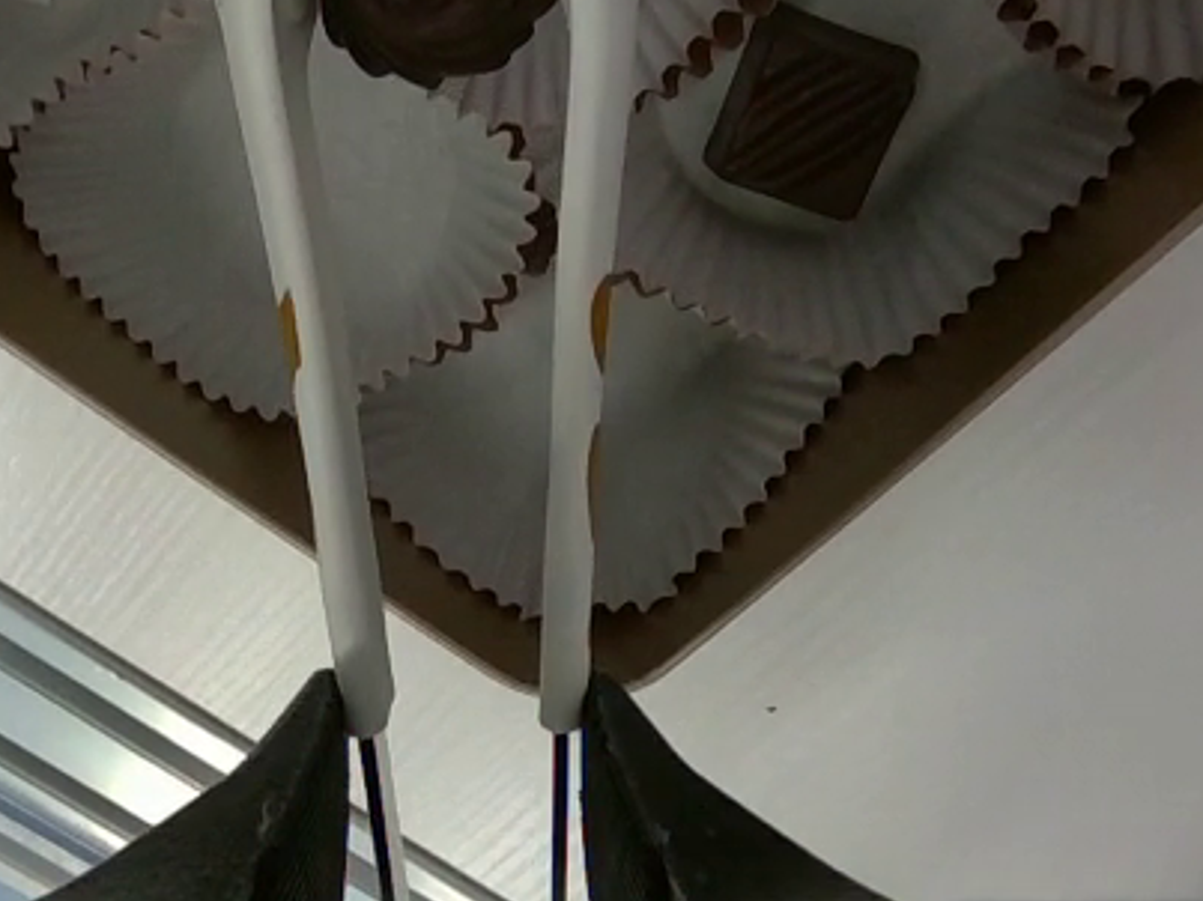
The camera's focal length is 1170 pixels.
How wide must the gripper open to fit around the chocolate seen at (822, 90)? No need to be exact.

25 mm

How much distance separates the camera from the chocolate seen at (822, 90)? No need to be exact.

171 mm

